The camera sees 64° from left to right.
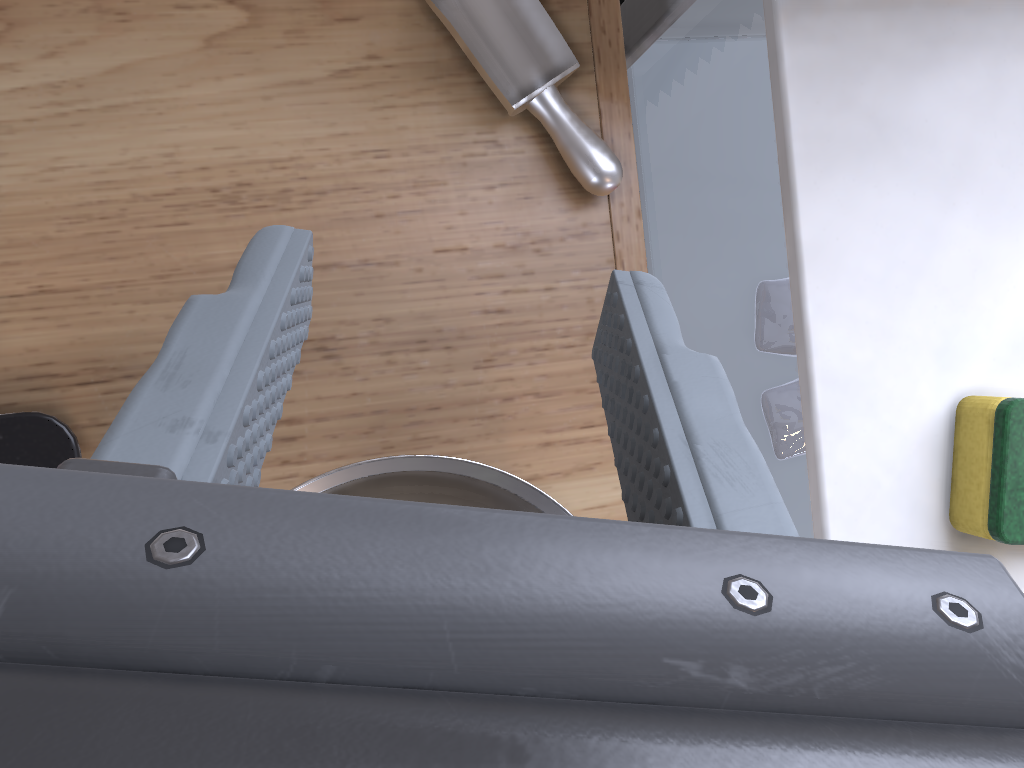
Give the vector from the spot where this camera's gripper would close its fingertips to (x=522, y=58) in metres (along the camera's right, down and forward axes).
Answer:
(0.016, -0.148, 0.255)

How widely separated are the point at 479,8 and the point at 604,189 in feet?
0.37

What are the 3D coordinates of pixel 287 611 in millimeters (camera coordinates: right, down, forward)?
(-18, 18, 65)

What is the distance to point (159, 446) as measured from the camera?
97mm

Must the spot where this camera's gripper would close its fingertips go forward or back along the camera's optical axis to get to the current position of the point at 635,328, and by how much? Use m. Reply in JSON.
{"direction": "back", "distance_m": 0.021}

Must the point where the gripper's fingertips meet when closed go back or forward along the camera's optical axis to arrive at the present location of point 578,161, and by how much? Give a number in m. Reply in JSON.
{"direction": "forward", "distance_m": 0.242}

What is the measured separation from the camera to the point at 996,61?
388mm

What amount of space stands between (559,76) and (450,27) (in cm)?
5.8

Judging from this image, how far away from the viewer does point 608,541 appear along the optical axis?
78 mm

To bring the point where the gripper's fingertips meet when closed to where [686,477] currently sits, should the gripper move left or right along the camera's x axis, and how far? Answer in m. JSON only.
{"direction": "right", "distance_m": 0.034}

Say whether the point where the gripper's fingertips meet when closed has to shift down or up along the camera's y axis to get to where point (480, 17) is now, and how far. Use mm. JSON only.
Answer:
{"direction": "up", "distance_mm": 167}

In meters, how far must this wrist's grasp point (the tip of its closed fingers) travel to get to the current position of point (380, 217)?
0.26

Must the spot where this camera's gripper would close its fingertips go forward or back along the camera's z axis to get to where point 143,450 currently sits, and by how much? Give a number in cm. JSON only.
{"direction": "back", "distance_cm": 6.7}

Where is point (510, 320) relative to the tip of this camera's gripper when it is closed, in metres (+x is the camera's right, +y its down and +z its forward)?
(0.010, -0.015, 0.261)

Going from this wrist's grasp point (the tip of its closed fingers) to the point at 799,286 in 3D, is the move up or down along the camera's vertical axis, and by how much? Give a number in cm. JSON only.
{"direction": "up", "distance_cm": 2.6}

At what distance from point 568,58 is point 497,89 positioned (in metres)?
0.05

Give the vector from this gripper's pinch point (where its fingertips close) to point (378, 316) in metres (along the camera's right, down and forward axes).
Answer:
(-0.056, -0.016, 0.247)

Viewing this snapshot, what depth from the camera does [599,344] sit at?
164mm

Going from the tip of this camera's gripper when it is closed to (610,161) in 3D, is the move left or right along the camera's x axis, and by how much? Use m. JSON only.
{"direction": "right", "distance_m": 0.059}

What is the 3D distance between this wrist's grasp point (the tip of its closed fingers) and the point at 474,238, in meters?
0.26
